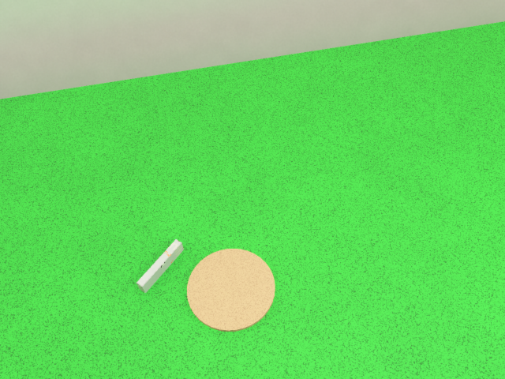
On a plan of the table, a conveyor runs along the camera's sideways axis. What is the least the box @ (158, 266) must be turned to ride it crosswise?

36°

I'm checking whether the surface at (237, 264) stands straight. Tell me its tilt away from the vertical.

90°

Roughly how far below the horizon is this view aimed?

51°

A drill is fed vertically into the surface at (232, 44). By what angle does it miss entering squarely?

90°

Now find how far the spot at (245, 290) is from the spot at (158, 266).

9.8 cm

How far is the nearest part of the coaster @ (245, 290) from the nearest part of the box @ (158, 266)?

2.7 cm

